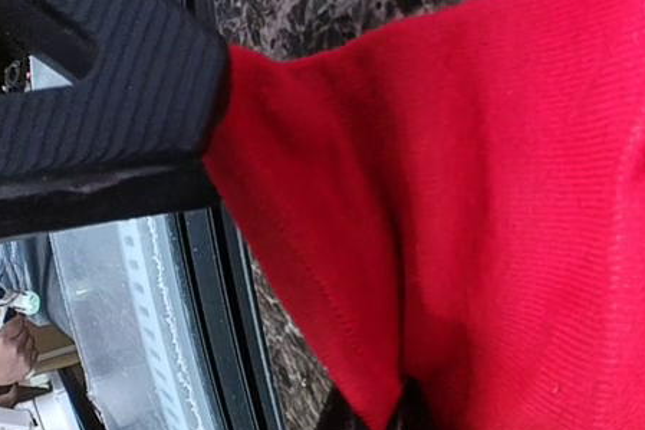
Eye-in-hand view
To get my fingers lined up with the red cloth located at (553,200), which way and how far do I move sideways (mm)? 21 to the right
